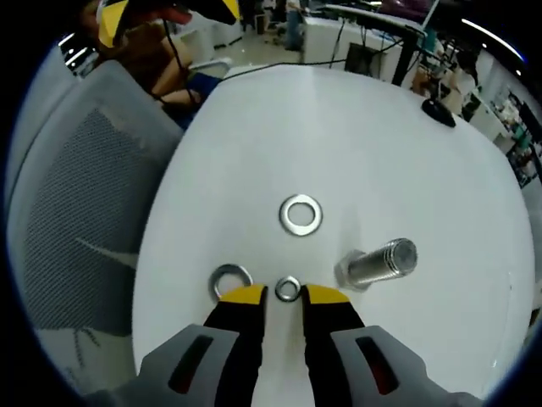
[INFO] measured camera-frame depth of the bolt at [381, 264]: 2.9 inches.
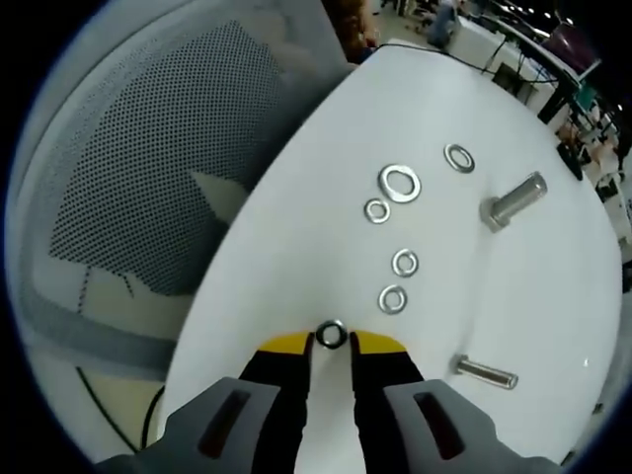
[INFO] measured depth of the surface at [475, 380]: 4.1 inches.
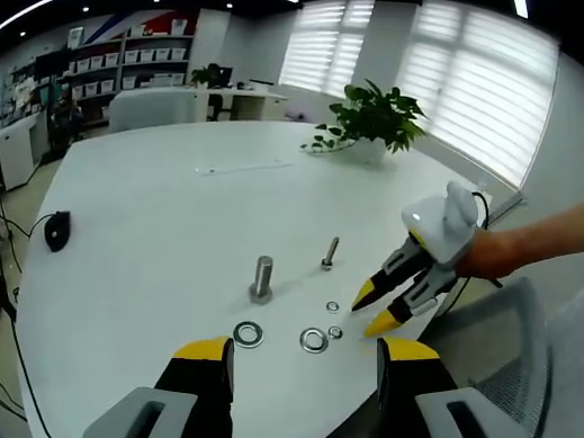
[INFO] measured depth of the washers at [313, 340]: 10.6 inches.
